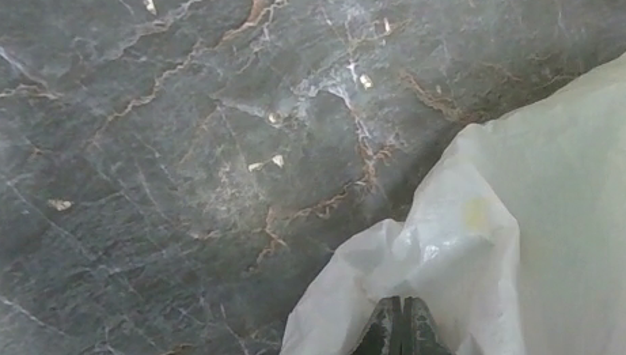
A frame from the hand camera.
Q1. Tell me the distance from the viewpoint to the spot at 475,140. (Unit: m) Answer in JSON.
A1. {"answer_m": 0.160}

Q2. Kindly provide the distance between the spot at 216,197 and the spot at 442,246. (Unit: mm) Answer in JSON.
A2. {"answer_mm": 59}

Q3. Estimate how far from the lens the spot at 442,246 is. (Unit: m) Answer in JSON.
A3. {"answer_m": 0.154}

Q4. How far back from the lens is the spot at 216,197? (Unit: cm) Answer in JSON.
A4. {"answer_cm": 14.1}

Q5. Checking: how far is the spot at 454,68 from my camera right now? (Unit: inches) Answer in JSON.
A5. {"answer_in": 6.6}

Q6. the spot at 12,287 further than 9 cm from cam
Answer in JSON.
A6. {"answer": true}

